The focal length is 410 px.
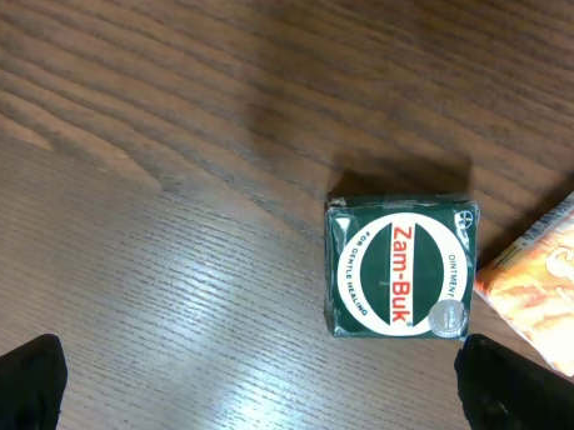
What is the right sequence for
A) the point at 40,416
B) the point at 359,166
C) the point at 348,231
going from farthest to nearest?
the point at 359,166 > the point at 348,231 > the point at 40,416

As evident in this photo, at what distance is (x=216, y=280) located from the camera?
8.27 inches

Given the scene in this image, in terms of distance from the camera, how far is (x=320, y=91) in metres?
0.19

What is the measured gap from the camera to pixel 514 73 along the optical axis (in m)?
0.19

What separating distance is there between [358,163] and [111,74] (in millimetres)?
127

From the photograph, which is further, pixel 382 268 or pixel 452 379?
pixel 452 379

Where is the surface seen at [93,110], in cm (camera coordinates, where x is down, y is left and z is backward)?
(-5.2, 9.7, -19.6)

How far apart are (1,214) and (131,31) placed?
0.395ft

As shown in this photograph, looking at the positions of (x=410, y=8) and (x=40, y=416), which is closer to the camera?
(x=40, y=416)

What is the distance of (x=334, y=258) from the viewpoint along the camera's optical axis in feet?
0.59

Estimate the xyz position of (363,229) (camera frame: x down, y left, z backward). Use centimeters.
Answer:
(0.6, -3.2, -17.5)

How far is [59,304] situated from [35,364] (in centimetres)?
15.3

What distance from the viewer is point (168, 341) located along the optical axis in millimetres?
218

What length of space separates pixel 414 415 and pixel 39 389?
19.4 cm

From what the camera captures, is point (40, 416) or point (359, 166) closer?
point (40, 416)

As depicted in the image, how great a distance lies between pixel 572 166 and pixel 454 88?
65 mm

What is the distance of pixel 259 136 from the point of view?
0.20 meters

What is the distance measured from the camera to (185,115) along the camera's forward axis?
19.5cm

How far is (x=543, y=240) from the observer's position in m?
0.18

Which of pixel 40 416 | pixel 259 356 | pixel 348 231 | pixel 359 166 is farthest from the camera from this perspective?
pixel 259 356

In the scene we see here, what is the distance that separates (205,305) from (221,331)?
0.055ft

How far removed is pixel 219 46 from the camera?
7.42 inches

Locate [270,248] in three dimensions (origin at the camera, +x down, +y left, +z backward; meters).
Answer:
(0.017, 0.009, -0.206)
